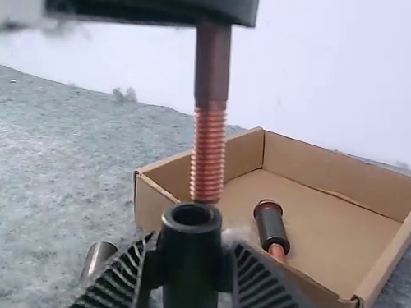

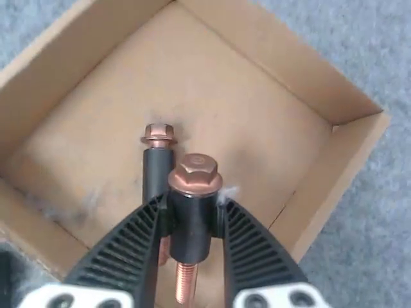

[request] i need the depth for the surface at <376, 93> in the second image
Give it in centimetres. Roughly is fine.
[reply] I'd estimate 21 cm.
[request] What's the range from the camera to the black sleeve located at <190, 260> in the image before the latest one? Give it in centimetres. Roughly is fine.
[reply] Roughly 11 cm.
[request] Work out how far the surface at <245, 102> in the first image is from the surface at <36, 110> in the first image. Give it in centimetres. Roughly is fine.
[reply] Looks like 27 cm.
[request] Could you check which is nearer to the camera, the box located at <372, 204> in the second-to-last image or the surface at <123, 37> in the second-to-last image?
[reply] The box located at <372, 204> in the second-to-last image, I think.
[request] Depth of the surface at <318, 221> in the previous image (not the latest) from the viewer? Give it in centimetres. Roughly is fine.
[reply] About 28 cm.
